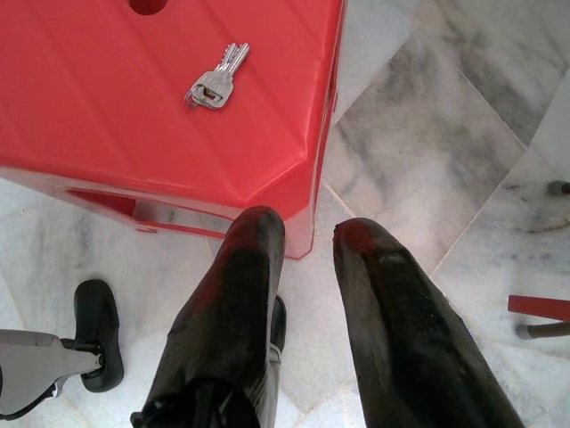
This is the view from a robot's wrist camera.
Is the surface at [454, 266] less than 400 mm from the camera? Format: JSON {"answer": false}
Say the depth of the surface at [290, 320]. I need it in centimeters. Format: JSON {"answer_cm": 64.8}
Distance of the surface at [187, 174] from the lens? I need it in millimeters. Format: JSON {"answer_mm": 238}
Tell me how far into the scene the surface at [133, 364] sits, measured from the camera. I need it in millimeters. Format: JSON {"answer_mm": 642}
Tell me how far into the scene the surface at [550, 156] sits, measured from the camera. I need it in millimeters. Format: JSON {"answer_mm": 680}
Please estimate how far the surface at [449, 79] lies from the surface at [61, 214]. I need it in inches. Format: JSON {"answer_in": 30.8}
